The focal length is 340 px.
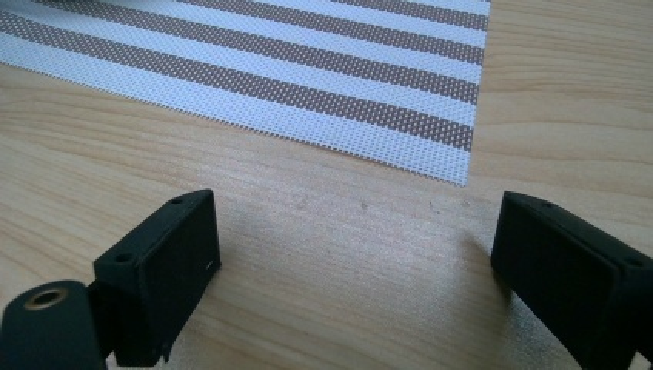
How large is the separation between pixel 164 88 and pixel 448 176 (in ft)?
0.379

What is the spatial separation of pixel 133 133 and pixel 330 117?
0.074m

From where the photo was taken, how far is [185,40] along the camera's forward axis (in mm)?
147

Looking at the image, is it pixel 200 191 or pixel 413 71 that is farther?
pixel 413 71

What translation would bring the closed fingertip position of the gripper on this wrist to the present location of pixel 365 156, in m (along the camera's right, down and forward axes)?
(0.005, -0.019, 0.007)

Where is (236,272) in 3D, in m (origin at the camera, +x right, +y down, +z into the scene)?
(-0.027, 0.026, 0.100)

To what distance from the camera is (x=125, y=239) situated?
65mm

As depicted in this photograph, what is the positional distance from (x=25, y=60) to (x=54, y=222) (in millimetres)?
85

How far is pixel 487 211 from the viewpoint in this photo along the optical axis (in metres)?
0.110

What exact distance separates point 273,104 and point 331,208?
1.95 inches

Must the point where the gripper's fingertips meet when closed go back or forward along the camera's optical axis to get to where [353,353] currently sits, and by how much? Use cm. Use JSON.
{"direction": "back", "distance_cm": 2.3}

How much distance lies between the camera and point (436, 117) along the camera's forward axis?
12.7 centimetres

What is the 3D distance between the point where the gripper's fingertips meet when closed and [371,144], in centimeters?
2.6

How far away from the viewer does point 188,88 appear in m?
0.134

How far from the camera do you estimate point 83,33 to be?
15.1 cm

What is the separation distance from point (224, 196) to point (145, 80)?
6.6 centimetres

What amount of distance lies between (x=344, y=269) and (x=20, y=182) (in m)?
0.115

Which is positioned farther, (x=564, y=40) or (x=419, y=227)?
(x=564, y=40)

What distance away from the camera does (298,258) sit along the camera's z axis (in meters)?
0.102

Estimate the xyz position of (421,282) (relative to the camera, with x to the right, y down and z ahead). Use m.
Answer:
(0.028, 0.029, 0.099)

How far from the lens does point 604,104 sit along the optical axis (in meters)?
0.132

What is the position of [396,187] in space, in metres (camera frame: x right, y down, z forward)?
(0.024, 0.000, 0.114)

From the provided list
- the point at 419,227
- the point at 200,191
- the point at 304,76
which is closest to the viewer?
the point at 200,191

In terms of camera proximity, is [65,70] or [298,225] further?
[65,70]

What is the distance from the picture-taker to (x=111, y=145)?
0.122 m

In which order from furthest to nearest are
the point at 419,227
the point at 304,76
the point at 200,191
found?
1. the point at 304,76
2. the point at 419,227
3. the point at 200,191

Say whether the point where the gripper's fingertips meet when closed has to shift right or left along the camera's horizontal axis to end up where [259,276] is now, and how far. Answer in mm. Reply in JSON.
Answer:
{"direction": "left", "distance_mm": 29}
